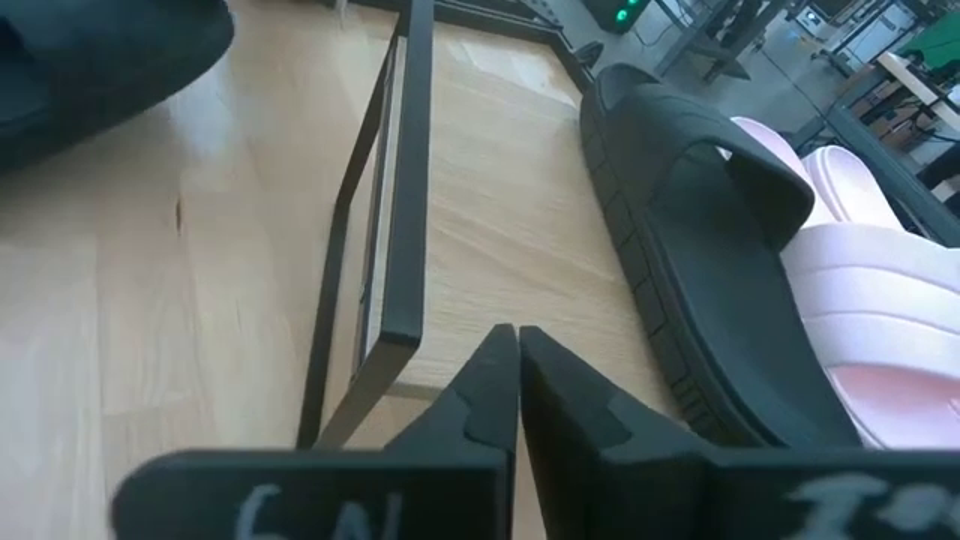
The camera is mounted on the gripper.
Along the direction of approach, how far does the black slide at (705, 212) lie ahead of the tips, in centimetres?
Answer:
14.4 cm
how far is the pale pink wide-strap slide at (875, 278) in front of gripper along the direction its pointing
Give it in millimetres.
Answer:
112 mm
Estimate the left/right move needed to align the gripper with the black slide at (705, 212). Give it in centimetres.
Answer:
10.2 cm right
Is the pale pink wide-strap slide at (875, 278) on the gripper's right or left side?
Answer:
right
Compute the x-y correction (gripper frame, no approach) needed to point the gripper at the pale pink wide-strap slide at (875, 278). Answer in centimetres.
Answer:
17.1 cm right, 2.5 cm down
